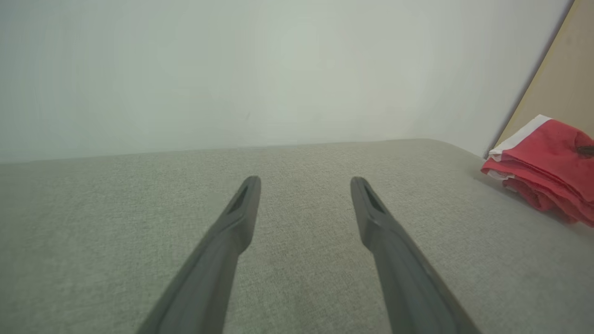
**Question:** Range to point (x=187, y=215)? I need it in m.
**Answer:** 0.174

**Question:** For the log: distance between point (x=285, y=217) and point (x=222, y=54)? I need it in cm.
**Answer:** 36.8

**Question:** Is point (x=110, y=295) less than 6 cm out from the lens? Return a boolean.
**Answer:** false

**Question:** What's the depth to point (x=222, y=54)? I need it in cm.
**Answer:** 41.3

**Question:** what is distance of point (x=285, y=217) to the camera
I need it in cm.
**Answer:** 19.2

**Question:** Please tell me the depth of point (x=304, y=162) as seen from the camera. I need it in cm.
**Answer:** 30.2

